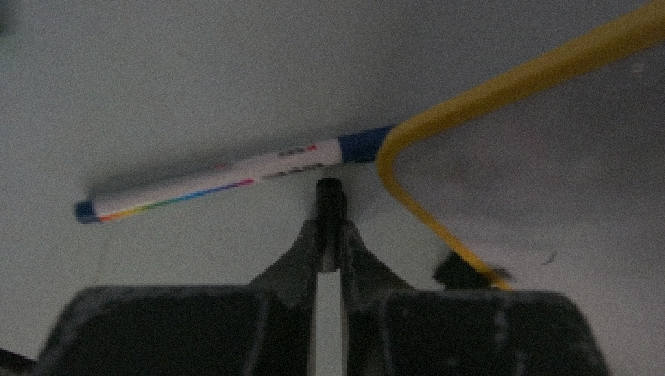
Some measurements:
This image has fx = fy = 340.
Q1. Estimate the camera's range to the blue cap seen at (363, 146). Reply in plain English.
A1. About 5.2 inches.

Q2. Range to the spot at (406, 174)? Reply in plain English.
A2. 4.6 inches, roughly.

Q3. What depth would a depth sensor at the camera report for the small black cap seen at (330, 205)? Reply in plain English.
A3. That's 5.3 inches.

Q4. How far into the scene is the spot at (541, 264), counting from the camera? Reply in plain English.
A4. Its depth is about 5.1 inches.

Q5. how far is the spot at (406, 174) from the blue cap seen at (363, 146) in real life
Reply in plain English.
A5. Best guess: 0.9 inches.

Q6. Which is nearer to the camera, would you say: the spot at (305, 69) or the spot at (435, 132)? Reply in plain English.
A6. The spot at (435, 132), by the look of it.

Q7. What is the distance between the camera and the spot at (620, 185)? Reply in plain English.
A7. Close to 3.4 inches.

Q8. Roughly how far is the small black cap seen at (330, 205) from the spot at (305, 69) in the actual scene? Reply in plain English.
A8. That's roughly 2.0 inches.

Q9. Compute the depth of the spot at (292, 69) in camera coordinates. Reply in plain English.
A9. The depth is 4.9 inches.

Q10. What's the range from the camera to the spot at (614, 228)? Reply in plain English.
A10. 3.9 inches, roughly.

